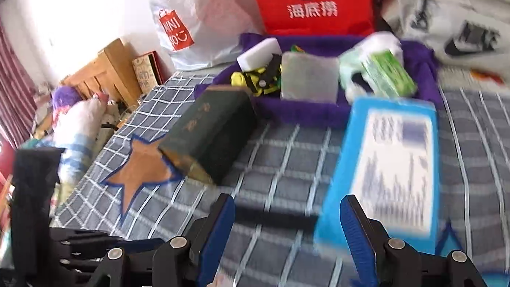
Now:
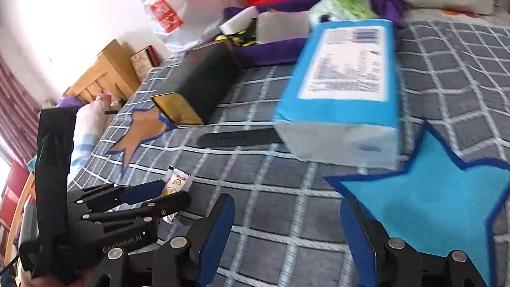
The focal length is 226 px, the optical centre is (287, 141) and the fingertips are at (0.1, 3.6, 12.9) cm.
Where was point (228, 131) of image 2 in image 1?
[247, 207]
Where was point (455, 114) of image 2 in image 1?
[476, 219]
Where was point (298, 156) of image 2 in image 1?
[323, 254]
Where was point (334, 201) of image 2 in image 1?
out of view
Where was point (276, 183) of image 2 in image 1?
[301, 280]
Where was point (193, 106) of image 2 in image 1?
[205, 168]
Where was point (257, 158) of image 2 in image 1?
[282, 251]
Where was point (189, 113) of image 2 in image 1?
[200, 170]
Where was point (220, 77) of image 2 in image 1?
[237, 133]
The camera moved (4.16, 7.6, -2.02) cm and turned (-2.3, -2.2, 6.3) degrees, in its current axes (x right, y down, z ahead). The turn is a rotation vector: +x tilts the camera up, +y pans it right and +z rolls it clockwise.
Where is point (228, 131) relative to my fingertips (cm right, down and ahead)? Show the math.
In image 1: (247, 207)
Lens distortion: small
Corrected for the turn = (247, 207) rotated by (2.3, 2.2, -6.3) degrees = (263, 200)
Disparity in y = 200 - 131 = 69 px
Pixels from centre = 200 - 141 = 59 px
Depth = (focal length · move down - pixels from centre · move ahead) / disparity = (226 · 7.6 - 59 · (-2.02)) / 69 = (1717.6 - (-119.18)) / 69 = 1836.78 / 69 = 26.6 cm
Right of the camera = (x - centre x) · depth / focal length = (228 - 287) · 26.6 / 226 = -6.9 cm
Down from the camera = (y - centre y) · depth / focal length = (131 - 141) · 26.6 / 226 = -1.2 cm
Offset = (right, down, depth) - fingertips = (-6.9, -1.2, 26.6) - (0.1, 3.6, 12.9) = (-7.0, -4.8, 13.7) cm
Between the fingers? no
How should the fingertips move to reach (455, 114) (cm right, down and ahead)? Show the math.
In image 1: (476, 219)
Lens distortion: too large to triangulate
Depth by eye ≈ 17.3 cm
Right of the camera ≈ 16.2 cm
Down from the camera ≈ -2.6 cm
Offset = (right, down, depth) - fingertips = (16.2, -2.6, 17.3) - (0.1, 3.6, 12.9) = (16.1, -6.2, 4.4) cm
Between the fingers? no
